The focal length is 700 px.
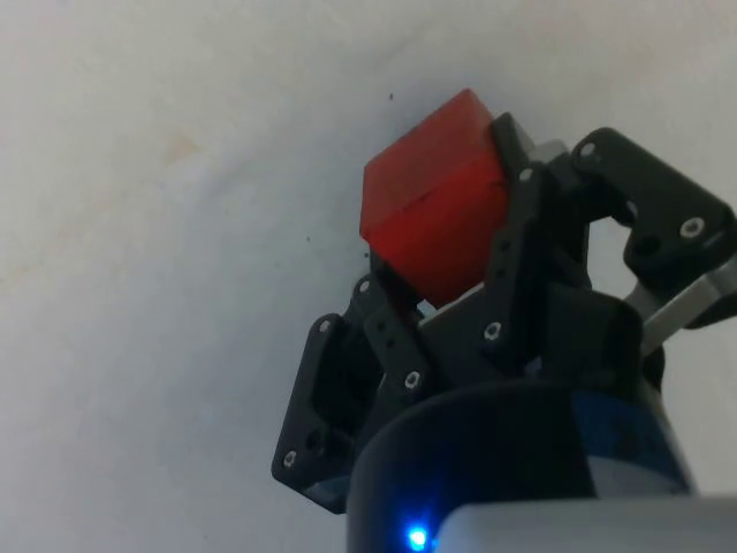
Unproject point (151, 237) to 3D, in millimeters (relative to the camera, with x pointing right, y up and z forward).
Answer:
(-112, 26, 358)

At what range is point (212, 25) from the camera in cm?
29.0

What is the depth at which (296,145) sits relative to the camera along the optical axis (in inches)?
12.79

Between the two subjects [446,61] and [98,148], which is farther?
[98,148]

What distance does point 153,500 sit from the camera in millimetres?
504

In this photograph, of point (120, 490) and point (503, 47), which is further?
point (120, 490)

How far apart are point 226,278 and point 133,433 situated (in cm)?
14.9

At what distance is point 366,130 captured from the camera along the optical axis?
320 millimetres

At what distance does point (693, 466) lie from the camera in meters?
0.49

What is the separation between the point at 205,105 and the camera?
1.024 feet

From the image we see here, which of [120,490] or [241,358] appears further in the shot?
[120,490]

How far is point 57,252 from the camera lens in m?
0.36

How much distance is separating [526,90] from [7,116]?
23.1 centimetres

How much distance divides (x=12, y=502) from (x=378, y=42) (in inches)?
16.57

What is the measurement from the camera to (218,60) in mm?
299

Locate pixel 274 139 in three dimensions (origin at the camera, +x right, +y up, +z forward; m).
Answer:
(-0.044, 0.069, 0.323)

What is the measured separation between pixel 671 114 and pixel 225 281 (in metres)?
0.23

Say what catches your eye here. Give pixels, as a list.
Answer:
- red cube (434,212)
